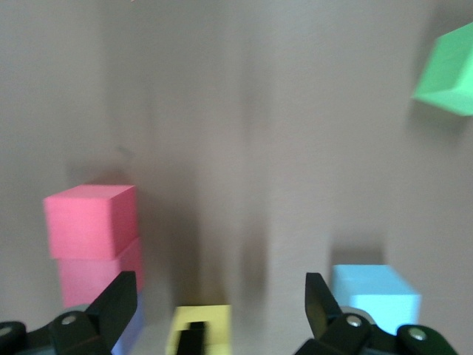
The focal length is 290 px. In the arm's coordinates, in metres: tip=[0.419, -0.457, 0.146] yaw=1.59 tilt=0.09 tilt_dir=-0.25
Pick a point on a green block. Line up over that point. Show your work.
Green block: pixel (446, 84)
Spot straight below the gripper: (232, 212)
Offset right in the image ~ 0.190 m
Offset up in the image ~ 0.126 m
Image right, in the arm's axes = (cos(yaw), sin(yaw)) = (cos(1.59), sin(1.59)) = (-0.019, 1.000)
Image up, in the arm's axes = (-sin(yaw), cos(yaw)) = (-1.000, -0.019)
Move = offset right * image right + offset up * image up = 0.190 * (-0.019, 1.000) + 0.126 * (-1.000, -0.019) = (-0.130, 0.188) m
Goal = tip + move = (0.419, -0.457) + (-0.130, 0.188) = (0.289, -0.269) m
Distance to move = sqrt((-0.130)**2 + 0.188**2) = 0.229 m
Lined up before moving (within 0.02 m)? 0.229 >= 0.02, so no
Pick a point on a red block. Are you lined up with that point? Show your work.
Red block: pixel (91, 218)
Spot straight below the gripper: (232, 212)
Offset right in the image ~ -0.127 m
Offset up in the image ~ 0.012 m (measured in the arm's xy plane; from this camera angle, the point appears below the landing spot)
Image right, in the arm's axes = (cos(yaw), sin(yaw)) = (cos(1.59), sin(1.59)) = (-0.019, 1.000)
Image up, in the arm's axes = (-sin(yaw), cos(yaw)) = (-1.000, -0.019)
Move = offset right * image right + offset up * image up = -0.127 * (-0.019, 1.000) + 0.012 * (-1.000, -0.019) = (-0.010, -0.127) m
Goal = tip + move = (0.419, -0.457) + (-0.010, -0.127) = (0.409, -0.584) m
Distance to move = sqrt((-0.010)**2 + (-0.127)**2) = 0.127 m
Lined up (within 0.02 m)? 0.127 >= 0.02, so no
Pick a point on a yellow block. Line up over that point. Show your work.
Yellow block: pixel (217, 316)
Spot straight below the gripper: (232, 212)
Offset right in the image ~ -0.018 m
Offset up in the image ~ -0.113 m
Image right, in the arm's axes = (cos(yaw), sin(yaw)) = (cos(1.59), sin(1.59)) = (-0.019, 1.000)
Image up, in the arm's axes = (-sin(yaw), cos(yaw)) = (-1.000, -0.019)
Move = offset right * image right + offset up * image up = -0.018 * (-0.019, 1.000) + (-0.113) * (-1.000, -0.019) = (0.113, -0.016) m
Goal = tip + move = (0.419, -0.457) + (0.113, -0.016) = (0.532, -0.473) m
Distance to move = sqrt(0.113**2 + (-0.016)**2) = 0.114 m
Lined up before moving (within 0.02 m)? 0.114 >= 0.02, so no
